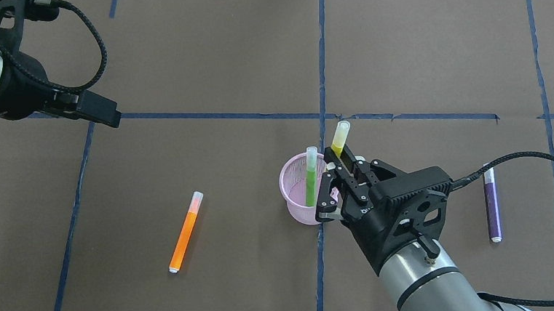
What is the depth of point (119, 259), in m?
0.803
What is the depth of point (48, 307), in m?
0.779
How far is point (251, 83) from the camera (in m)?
0.923
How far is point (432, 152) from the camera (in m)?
0.878
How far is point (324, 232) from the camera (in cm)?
82.4
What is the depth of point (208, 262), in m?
0.807
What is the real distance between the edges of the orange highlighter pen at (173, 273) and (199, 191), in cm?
13.7
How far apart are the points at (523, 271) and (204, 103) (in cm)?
60.5
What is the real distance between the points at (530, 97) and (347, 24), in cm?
36.3
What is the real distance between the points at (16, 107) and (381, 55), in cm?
60.5
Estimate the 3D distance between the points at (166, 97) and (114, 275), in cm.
32.1
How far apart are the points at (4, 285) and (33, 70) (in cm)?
42.5
